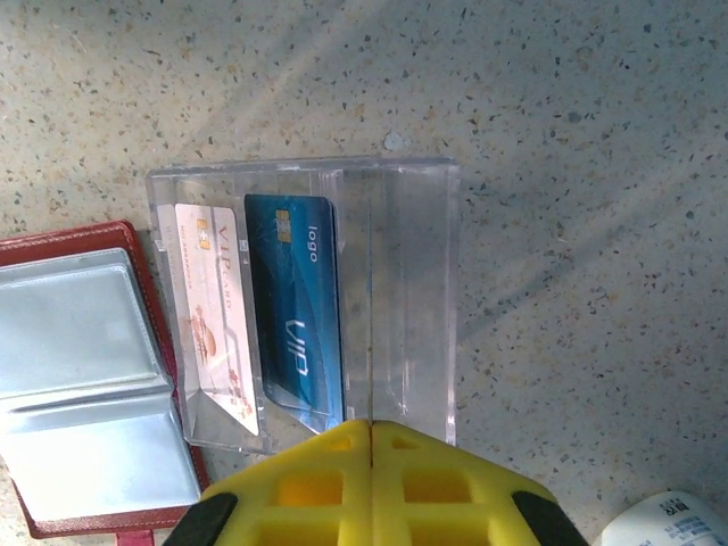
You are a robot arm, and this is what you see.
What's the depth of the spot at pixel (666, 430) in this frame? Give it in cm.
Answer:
20.3cm
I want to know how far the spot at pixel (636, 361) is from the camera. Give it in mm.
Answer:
196mm
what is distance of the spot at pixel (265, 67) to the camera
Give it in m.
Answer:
0.177m
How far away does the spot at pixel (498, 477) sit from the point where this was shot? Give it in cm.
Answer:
6.6cm
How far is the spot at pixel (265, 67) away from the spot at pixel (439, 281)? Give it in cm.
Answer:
11.3cm
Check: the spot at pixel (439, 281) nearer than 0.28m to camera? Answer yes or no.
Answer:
yes
